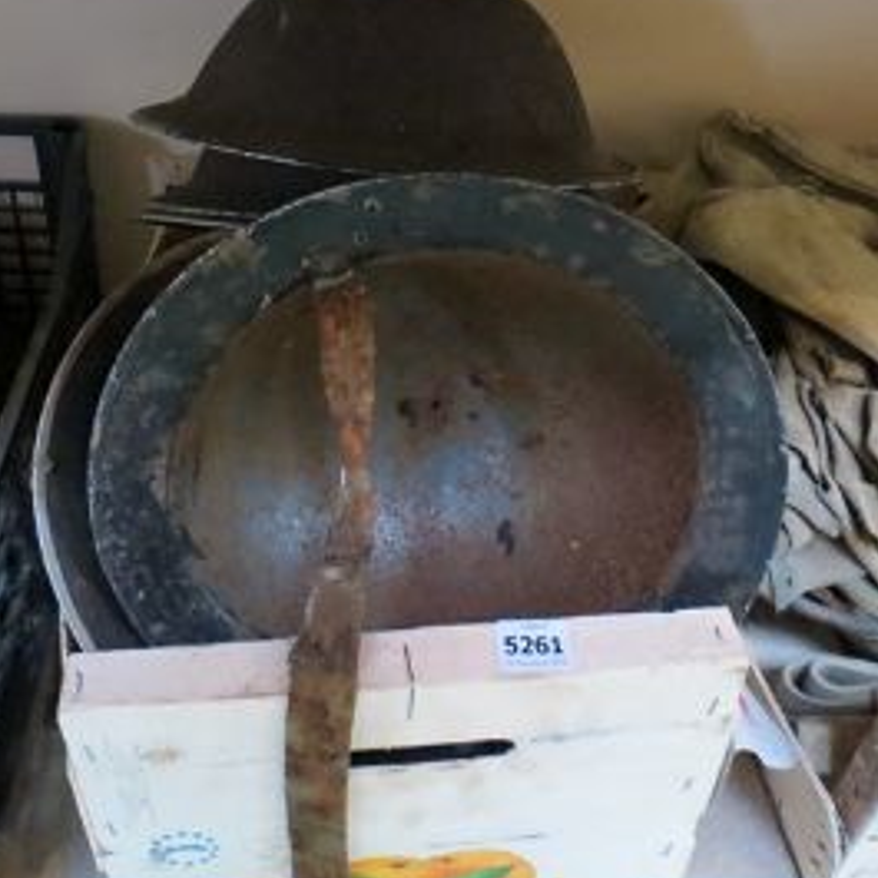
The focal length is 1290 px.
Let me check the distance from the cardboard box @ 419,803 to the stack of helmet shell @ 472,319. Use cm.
About 21.1cm, straight-line.

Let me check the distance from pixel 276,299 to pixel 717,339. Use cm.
About 19.7cm, straight-line.

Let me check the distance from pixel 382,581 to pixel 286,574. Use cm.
About 4.4cm, straight-line.

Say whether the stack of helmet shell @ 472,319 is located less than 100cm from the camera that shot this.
yes

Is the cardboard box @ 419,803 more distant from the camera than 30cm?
yes

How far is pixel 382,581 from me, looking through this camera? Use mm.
The depth is 578mm.

